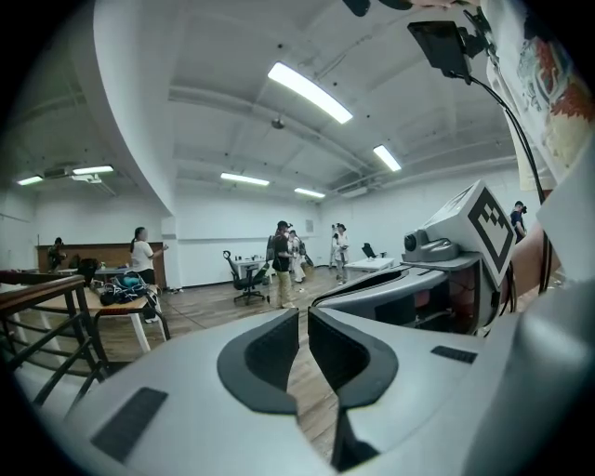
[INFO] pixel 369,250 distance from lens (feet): 15
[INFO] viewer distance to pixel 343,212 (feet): 18
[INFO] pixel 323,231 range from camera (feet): 21
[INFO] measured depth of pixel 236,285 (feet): 9
